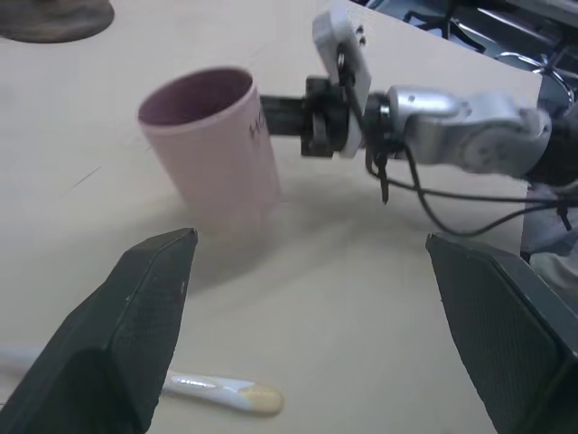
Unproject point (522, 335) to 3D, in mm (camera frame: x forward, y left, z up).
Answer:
(64, -42, -21)

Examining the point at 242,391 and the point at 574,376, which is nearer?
the point at 574,376

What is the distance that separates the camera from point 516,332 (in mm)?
65

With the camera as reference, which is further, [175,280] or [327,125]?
[327,125]

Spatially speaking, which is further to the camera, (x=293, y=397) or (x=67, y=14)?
(x=67, y=14)

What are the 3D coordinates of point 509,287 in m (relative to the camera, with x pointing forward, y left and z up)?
(0.068, -0.042, -0.013)

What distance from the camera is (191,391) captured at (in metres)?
0.230

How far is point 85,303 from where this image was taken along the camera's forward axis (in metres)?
0.068

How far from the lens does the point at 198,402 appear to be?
22.8 centimetres

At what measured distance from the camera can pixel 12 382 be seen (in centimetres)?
22.4

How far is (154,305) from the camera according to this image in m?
0.071

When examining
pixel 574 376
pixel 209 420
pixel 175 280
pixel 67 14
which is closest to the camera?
pixel 574 376

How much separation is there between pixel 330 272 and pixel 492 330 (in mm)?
223

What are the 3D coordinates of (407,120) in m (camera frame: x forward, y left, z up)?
(0.283, -0.095, 0.078)

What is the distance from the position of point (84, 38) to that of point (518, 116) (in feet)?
1.718

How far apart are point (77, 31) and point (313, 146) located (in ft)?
1.350

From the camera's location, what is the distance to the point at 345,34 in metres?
0.238

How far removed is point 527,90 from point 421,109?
36.8 centimetres

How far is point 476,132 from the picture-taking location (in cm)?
27.6

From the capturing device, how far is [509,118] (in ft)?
0.874

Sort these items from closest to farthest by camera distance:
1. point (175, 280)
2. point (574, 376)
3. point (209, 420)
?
point (574, 376), point (175, 280), point (209, 420)

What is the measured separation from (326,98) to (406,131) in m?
0.073

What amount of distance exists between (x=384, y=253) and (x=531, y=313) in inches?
9.79
